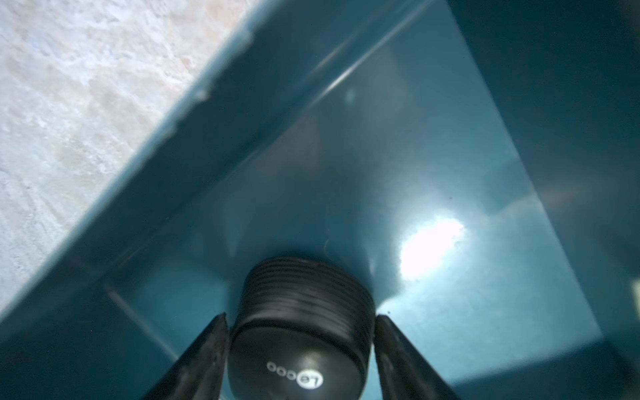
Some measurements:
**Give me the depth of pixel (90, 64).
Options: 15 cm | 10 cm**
10 cm

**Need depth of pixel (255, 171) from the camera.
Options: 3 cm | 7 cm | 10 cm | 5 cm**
10 cm

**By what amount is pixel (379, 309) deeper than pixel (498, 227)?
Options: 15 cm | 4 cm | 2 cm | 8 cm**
2 cm

